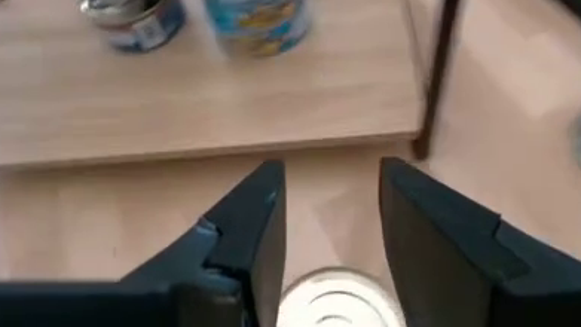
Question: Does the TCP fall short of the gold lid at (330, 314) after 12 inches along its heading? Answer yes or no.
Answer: No.

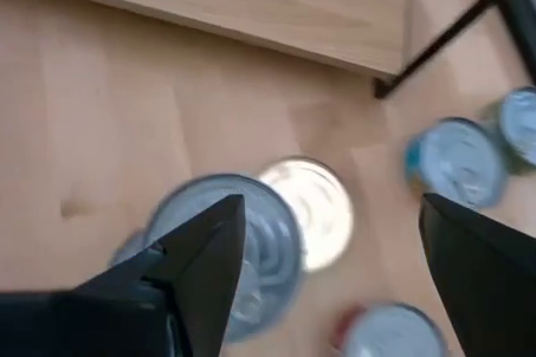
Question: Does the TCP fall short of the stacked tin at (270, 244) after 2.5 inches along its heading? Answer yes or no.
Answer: Yes.

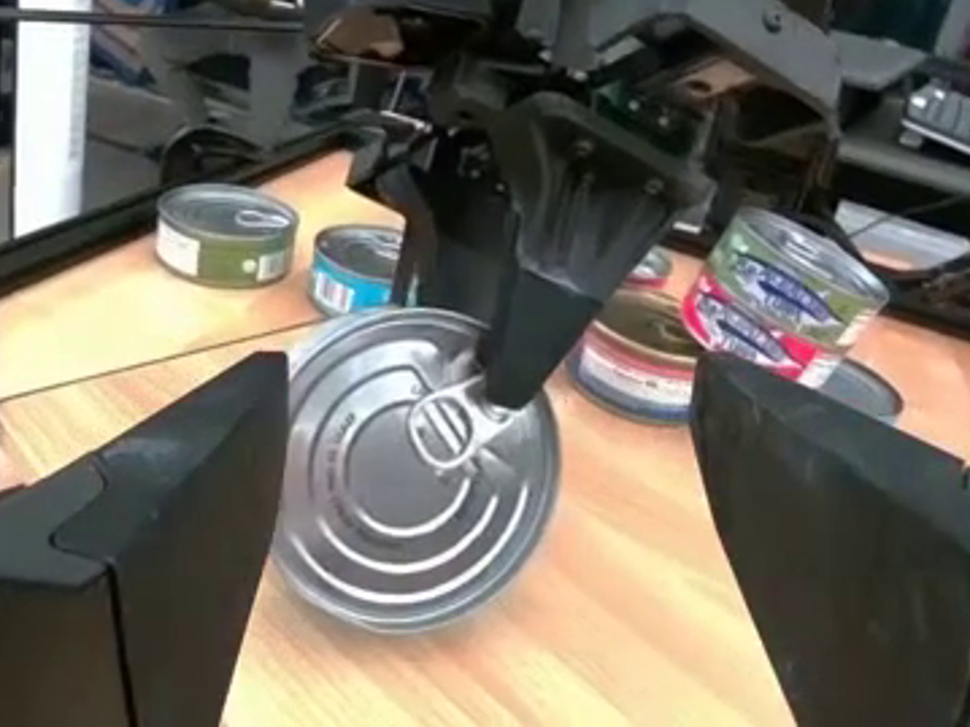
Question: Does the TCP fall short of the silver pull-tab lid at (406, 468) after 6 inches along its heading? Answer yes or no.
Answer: No.

